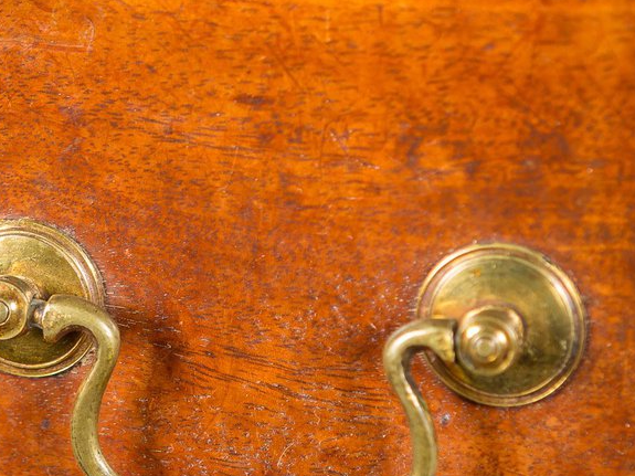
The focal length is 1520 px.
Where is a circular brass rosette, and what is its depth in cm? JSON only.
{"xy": [506, 323], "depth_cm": 27.1}
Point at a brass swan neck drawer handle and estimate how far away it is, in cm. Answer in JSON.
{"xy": [456, 327], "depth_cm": 27.3}
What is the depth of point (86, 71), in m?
0.28
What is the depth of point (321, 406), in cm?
29.1
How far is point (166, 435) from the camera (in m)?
0.30
